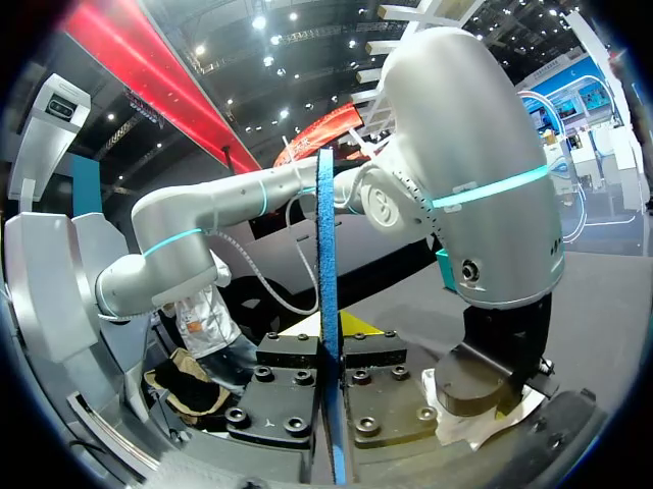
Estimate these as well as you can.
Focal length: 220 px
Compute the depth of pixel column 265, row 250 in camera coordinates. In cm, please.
254.5 centimeters
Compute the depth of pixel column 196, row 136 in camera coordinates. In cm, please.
467.6 centimeters
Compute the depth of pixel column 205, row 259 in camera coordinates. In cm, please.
31.9 centimeters
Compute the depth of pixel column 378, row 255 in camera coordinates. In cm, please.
267.5 centimeters
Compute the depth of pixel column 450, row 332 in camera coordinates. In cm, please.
46.4 centimeters
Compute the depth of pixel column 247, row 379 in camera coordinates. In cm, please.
108.3 centimeters
